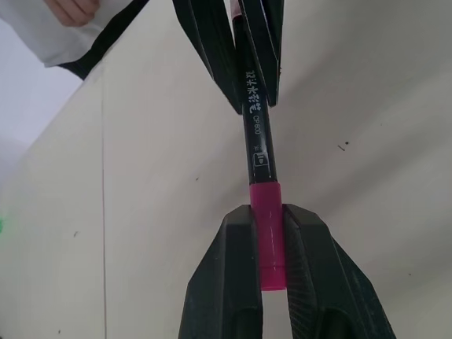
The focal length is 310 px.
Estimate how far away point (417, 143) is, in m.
0.142
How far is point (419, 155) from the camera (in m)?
0.140
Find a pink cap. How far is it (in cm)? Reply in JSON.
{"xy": [265, 194], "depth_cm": 9.8}
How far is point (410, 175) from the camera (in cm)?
13.9
